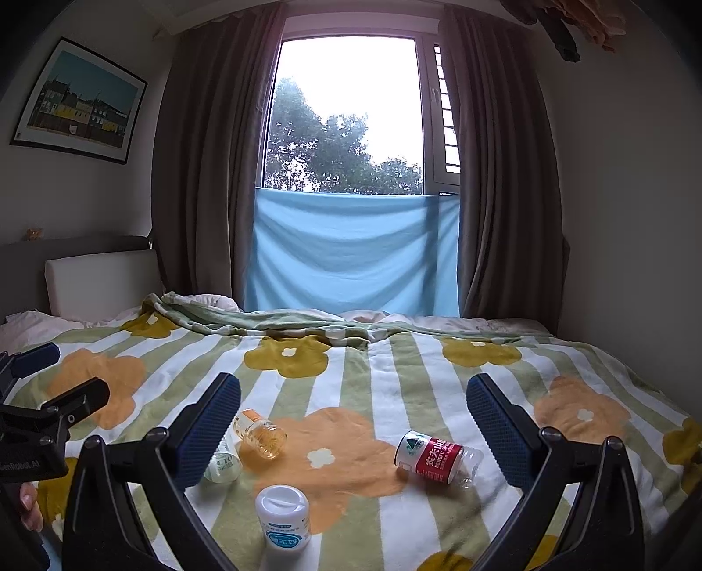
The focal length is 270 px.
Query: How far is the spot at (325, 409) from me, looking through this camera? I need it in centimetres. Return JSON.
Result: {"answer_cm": 51.3}
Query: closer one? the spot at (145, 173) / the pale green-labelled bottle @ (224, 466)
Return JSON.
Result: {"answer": "pale green-labelled bottle @ (224, 466)"}
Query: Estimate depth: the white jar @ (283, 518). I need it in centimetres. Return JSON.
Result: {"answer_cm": 20.0}
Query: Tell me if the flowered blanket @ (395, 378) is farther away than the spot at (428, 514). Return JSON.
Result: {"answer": true}
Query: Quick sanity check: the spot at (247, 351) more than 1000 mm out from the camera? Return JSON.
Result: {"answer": false}
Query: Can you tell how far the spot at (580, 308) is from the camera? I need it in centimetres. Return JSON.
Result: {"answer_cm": 89.5}
